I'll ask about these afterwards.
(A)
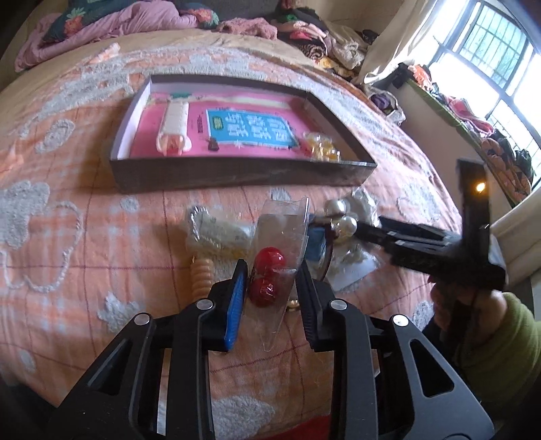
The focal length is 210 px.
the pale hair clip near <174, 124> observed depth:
17.0 cm
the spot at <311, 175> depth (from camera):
22.3 cm
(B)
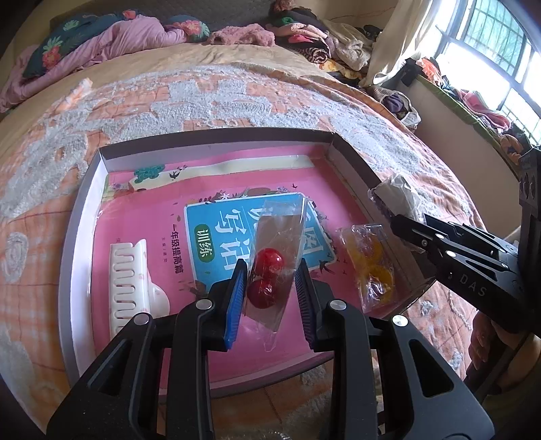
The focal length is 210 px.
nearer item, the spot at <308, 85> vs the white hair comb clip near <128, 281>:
the white hair comb clip near <128, 281>
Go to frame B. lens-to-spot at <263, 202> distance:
20.1 cm
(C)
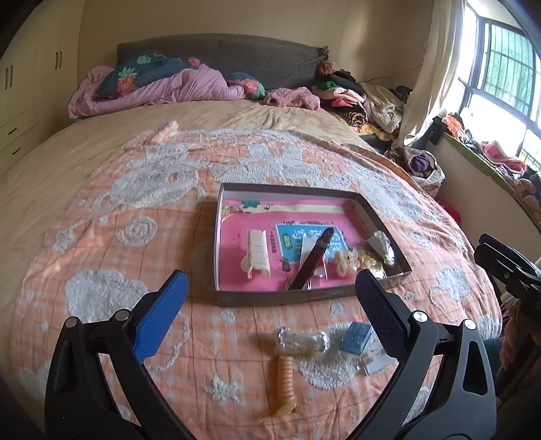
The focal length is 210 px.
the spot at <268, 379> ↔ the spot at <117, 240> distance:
30.2 cm
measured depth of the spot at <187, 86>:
111.8 cm
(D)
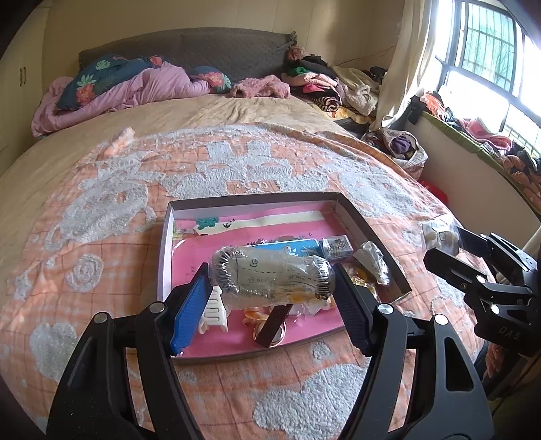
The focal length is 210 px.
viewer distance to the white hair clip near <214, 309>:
17.9 cm
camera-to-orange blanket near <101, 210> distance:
29.7 cm
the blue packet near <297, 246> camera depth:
30.5 cm
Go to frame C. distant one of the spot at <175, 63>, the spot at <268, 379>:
the spot at <175, 63>
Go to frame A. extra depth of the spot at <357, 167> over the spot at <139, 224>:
9.0 cm
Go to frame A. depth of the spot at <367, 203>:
22.2 cm
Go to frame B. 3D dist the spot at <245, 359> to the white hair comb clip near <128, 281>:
9.1 cm
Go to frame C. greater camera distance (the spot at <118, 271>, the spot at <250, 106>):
the spot at <250, 106>
